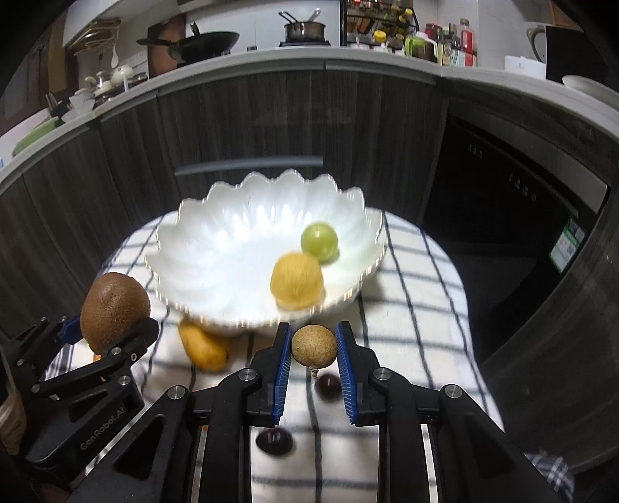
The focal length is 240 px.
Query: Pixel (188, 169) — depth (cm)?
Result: That's 78.8 cm.
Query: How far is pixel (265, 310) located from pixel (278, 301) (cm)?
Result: That's roughly 3.0 cm.
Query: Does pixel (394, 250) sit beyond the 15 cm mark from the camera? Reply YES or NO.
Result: YES
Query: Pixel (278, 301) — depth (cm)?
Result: It's roughly 23.8 cm from the lens.
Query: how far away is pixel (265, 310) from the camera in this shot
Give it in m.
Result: Estimated at 0.259 m.
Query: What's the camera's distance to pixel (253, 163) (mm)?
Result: Somewhere near 779 mm.
